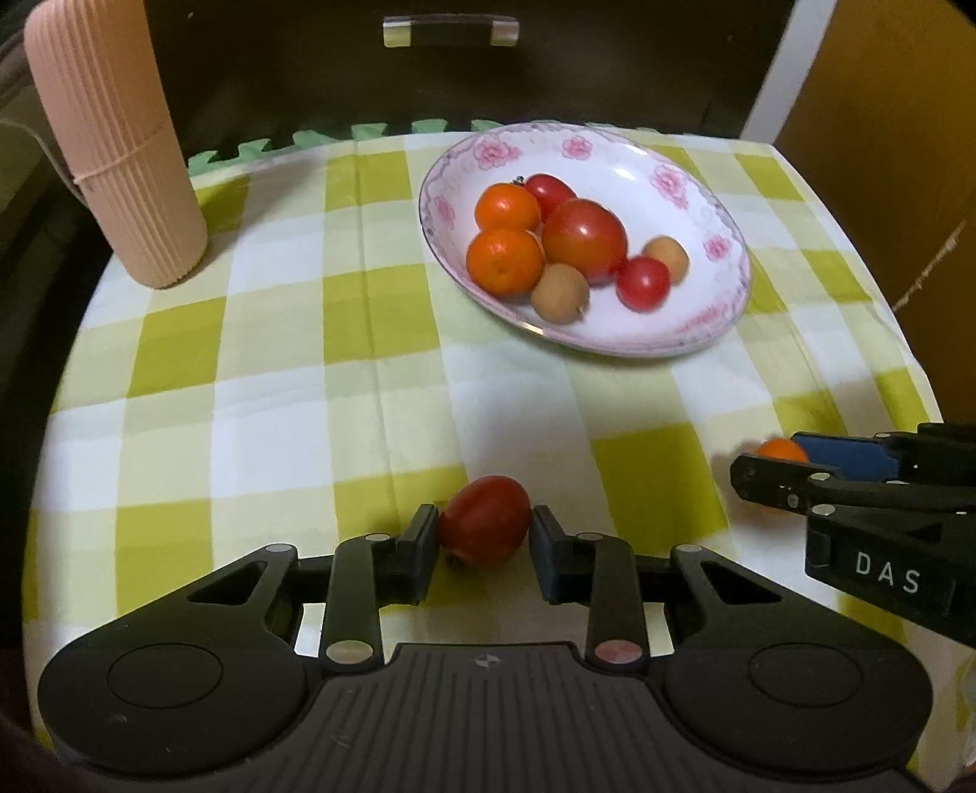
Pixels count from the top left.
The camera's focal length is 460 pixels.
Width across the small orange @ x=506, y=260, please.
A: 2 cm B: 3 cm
B: 3 cm
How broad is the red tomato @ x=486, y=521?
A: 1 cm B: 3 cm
B: 3 cm
